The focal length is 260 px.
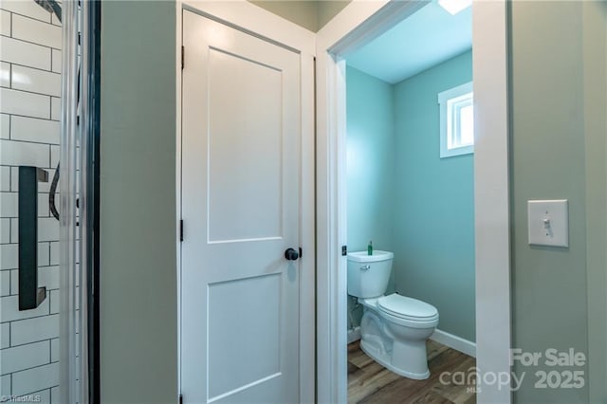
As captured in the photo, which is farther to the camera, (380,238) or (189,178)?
(380,238)

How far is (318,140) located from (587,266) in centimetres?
112

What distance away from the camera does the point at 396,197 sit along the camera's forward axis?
2580 mm

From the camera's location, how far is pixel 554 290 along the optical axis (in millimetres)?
670

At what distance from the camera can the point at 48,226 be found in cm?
65

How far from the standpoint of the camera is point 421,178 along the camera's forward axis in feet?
7.75

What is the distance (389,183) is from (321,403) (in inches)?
74.0

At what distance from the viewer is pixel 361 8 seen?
1.17 m

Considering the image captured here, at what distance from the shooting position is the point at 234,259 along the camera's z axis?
1.21m

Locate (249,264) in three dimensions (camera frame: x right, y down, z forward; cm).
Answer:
(-26, 30, 125)

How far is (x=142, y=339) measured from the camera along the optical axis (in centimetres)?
36

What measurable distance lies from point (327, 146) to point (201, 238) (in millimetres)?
774

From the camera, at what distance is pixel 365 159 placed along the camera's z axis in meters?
2.37

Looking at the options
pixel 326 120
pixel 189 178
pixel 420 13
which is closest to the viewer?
pixel 189 178

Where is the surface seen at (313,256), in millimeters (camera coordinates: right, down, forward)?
(55, 300, 1419)

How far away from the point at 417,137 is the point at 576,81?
1.82 m

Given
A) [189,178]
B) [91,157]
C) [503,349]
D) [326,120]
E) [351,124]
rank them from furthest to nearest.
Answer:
[351,124] > [326,120] > [189,178] > [503,349] > [91,157]

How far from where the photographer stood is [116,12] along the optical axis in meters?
0.35

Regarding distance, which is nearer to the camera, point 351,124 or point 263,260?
point 263,260

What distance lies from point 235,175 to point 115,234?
2.92 feet

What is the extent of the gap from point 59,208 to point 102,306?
0.79ft

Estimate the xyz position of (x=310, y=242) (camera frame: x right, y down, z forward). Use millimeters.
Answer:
(39, 221, 1414)

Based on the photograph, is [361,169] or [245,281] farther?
[361,169]
